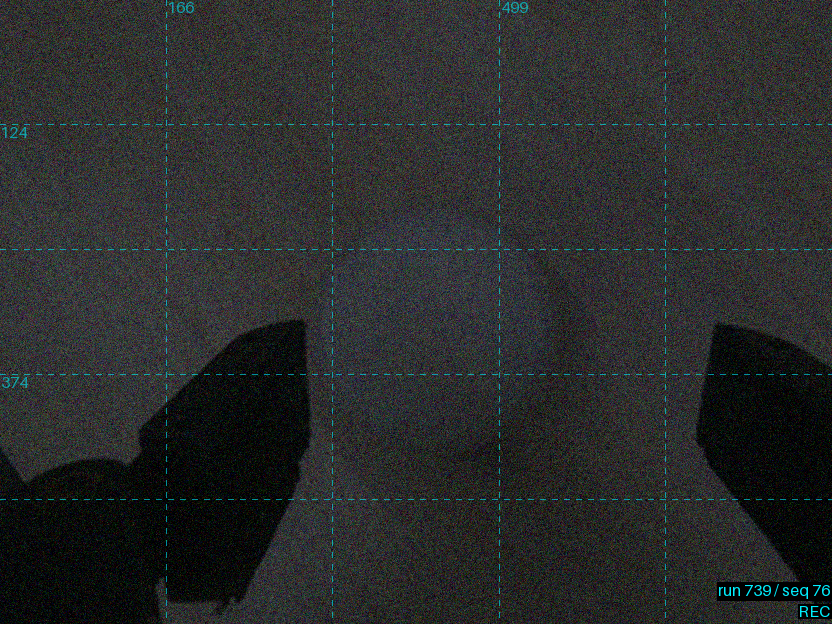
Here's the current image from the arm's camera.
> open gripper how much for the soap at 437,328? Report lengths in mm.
about 61 mm
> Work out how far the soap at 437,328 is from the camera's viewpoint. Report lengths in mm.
about 141 mm
